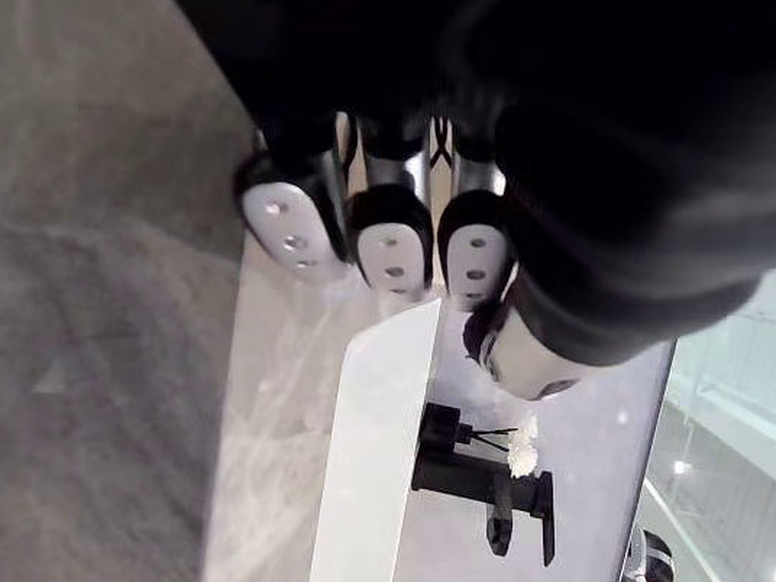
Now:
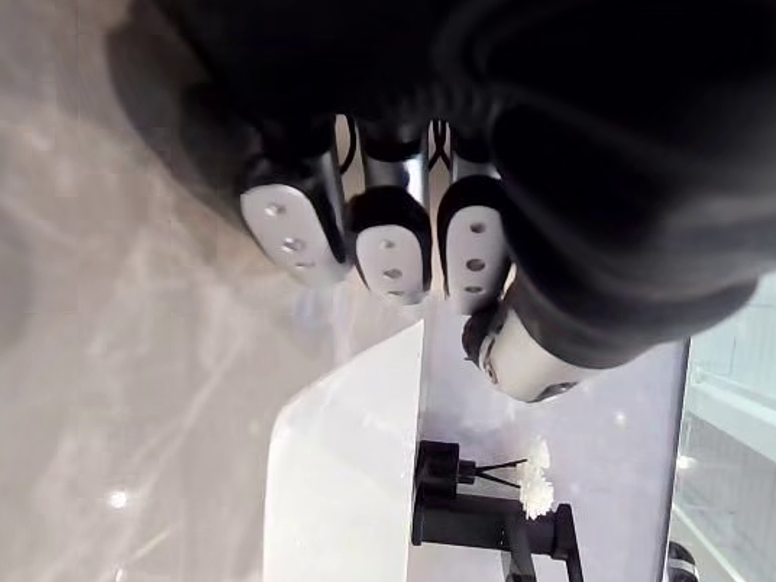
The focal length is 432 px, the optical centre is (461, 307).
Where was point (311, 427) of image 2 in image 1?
[353, 355]
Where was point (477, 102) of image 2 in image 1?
on the gripper
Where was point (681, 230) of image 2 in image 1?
on the gripper
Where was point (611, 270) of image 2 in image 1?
on the gripper
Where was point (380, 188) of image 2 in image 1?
on the gripper
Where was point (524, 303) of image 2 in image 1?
on the gripper
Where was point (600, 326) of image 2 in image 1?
on the gripper
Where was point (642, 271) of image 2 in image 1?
on the gripper
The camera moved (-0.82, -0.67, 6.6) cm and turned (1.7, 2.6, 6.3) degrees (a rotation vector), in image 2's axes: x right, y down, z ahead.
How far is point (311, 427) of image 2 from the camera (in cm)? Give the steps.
In image 1: (353, 355)
Lens distortion: small
With the camera's turn undone = (353, 355) rotated by (-1.7, -2.6, -6.3) degrees = (338, 382)
Parallax in y = 382 - 427 = -45 px
Pixels from centre = 382 - 307 = 75 px
Depth = (focal length * move down - pixels from centre * move ahead) / parallax = (432 * (-0.67) - 75 * 6.6) / (-45) = (-289.44 - 495) / (-45) = -784.44 / (-45) = 17.4 cm
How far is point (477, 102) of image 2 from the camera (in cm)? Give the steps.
In image 1: it moves with the camera, so can't triangulate
Depth by eye ~ 6.6 cm
